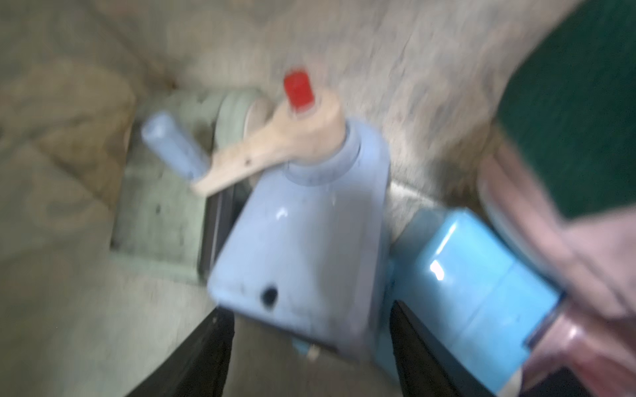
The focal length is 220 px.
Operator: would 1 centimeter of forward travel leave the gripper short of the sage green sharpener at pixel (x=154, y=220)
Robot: Yes.
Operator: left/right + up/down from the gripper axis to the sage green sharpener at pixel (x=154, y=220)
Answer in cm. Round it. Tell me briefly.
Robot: It's 7 centimeters left and 3 centimeters up.
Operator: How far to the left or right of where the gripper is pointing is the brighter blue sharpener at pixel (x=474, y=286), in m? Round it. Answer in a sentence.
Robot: In the left-right direction, the brighter blue sharpener at pixel (x=474, y=286) is displaced from the claw by 0.06 meters right.
